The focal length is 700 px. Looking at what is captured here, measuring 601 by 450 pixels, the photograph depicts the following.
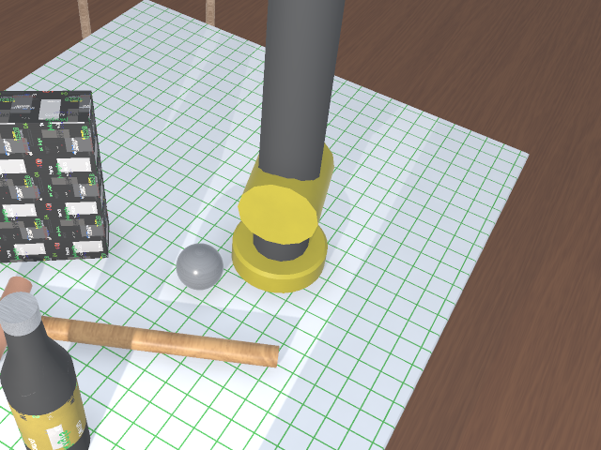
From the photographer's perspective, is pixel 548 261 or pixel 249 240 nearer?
pixel 249 240

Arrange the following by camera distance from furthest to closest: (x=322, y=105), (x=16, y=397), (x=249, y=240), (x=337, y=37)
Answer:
(x=249, y=240)
(x=322, y=105)
(x=337, y=37)
(x=16, y=397)

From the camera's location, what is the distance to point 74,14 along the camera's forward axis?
2.329m

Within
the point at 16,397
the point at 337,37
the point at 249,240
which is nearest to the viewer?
the point at 16,397

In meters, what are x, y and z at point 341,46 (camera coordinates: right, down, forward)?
(0.138, -0.606, 2.373)

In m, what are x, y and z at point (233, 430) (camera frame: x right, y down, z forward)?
(-0.070, 0.216, 0.736)

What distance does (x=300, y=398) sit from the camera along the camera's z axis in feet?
2.526

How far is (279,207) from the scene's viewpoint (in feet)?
2.519

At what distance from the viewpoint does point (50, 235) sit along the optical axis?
0.829 meters

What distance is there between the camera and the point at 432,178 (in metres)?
1.043

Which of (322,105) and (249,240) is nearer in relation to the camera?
(322,105)

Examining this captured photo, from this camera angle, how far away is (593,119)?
2.243m

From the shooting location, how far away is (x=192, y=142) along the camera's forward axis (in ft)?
3.414

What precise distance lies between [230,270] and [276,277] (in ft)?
0.238

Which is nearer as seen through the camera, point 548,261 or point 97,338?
point 97,338

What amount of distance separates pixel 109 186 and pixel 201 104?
0.225m

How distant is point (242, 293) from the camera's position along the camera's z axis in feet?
2.819

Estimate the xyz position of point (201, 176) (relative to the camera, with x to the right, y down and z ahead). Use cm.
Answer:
(-14.0, -6.8, 99.2)

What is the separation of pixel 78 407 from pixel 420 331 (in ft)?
1.336

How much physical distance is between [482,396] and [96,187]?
40.58 inches

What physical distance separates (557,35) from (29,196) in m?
2.294

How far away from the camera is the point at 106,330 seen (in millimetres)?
773

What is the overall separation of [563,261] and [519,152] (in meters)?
0.794
